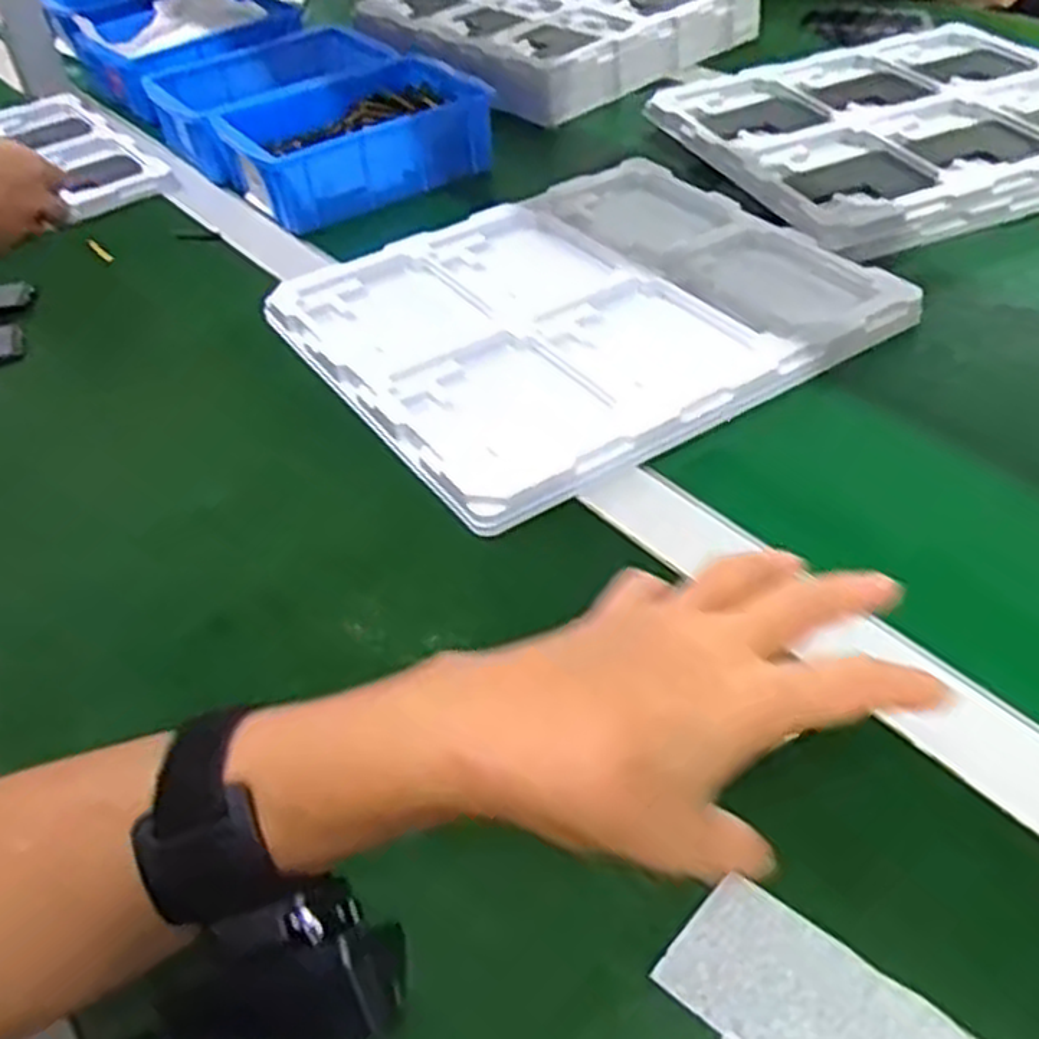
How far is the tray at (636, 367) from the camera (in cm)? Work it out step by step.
Edges: (268, 321), (921, 297)
Physical size ≈ 41.3 cm
Apparent size = √((921 − 268)² + (321 − 297)²) = 653 px
Focal length ≈ 1020 px
Depth = focal length × physical size ÷ apparent size = 1020 × 41.3 ÷ 653 = 64.5 cm
